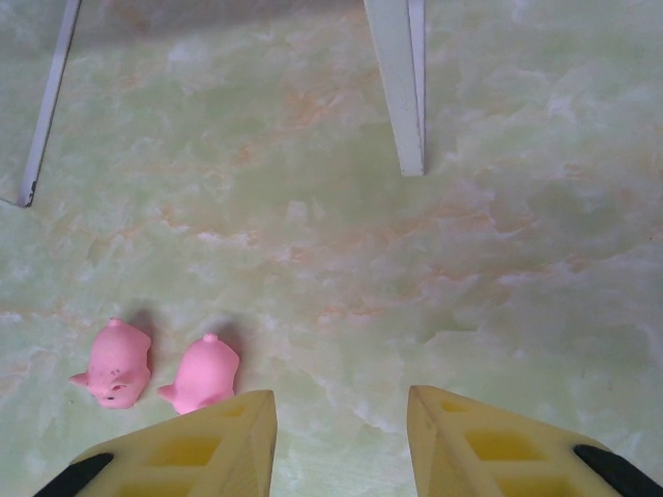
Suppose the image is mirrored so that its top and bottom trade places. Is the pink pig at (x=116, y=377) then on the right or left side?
left
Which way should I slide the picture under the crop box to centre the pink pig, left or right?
right
